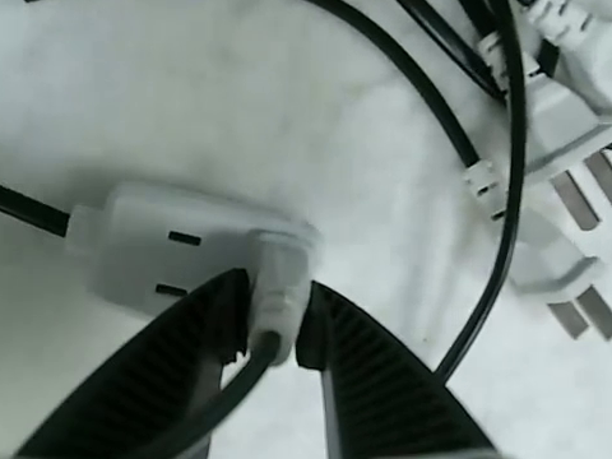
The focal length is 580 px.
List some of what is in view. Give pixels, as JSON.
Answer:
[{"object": "white two-prong plug", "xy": [278, 277]}, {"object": "white outlet socket", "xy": [154, 250]}]

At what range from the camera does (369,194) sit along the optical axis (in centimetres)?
13.7

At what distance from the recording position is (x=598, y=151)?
142mm

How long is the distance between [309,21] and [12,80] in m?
0.066

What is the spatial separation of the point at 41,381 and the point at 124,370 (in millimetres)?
45

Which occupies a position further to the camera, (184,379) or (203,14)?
(203,14)

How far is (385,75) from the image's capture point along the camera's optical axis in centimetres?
13.3

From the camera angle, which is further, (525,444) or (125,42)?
(525,444)

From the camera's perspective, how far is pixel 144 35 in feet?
0.407

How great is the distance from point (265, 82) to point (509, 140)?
2.34 inches

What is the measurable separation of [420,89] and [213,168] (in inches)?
2.00

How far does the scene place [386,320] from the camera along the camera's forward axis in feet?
0.465

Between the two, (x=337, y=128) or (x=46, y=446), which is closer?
(x=46, y=446)

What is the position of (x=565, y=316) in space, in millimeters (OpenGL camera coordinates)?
(64, -22, -148)

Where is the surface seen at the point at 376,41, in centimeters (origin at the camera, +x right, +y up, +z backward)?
(1.6, 4.2, -13.1)

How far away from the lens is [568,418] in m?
0.152

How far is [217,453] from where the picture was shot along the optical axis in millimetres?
141

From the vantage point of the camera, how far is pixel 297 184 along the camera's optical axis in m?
0.134
